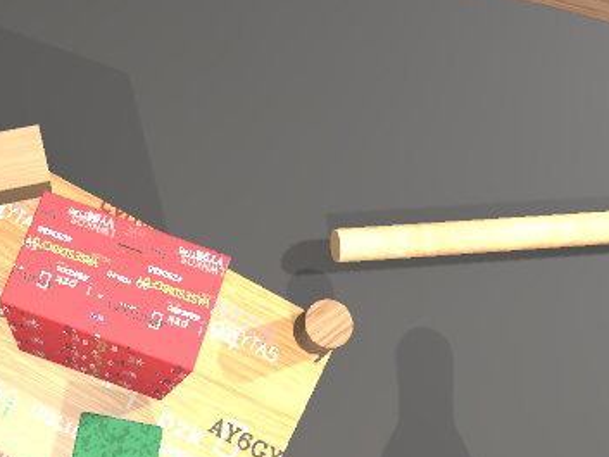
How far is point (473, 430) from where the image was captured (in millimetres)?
673

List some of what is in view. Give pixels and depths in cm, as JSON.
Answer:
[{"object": "cylinder", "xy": [323, 326], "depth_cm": 62.9}, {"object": "box", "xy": [111, 297], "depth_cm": 45.4}]

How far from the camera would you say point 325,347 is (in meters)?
0.63

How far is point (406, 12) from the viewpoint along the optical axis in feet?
2.48

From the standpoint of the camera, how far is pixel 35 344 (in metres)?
0.55

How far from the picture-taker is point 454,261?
0.71m
